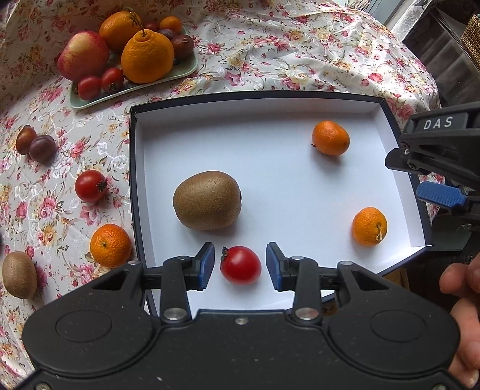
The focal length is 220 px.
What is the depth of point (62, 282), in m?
0.17
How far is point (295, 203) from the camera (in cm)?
22.9
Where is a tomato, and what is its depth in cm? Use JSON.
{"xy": [241, 265], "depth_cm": 18.1}
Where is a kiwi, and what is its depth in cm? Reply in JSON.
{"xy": [207, 200], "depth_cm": 17.3}
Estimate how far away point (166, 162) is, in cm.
22.0
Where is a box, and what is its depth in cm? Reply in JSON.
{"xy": [270, 108], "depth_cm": 24.2}
